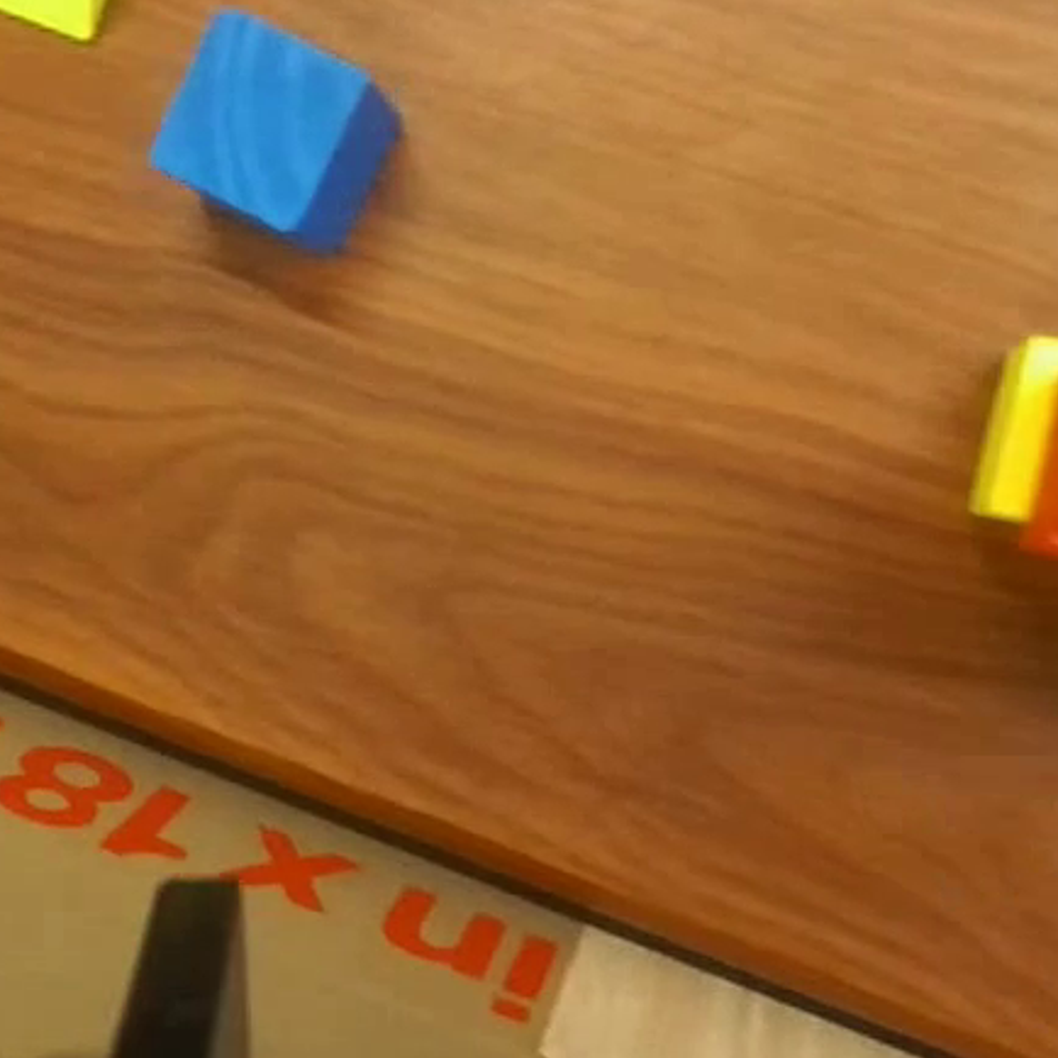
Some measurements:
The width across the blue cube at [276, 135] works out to 36 mm.
